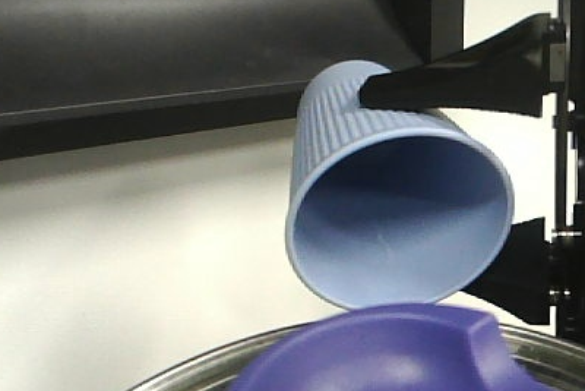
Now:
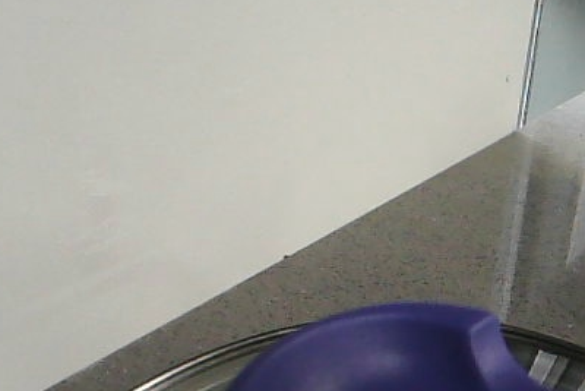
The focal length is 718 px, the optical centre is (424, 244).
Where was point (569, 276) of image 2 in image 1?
out of view
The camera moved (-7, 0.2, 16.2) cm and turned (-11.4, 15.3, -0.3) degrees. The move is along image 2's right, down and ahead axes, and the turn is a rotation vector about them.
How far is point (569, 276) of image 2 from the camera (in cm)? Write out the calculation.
Match in image 1: out of view, so can't triangulate
Depth by eye ≈ 55.2 cm
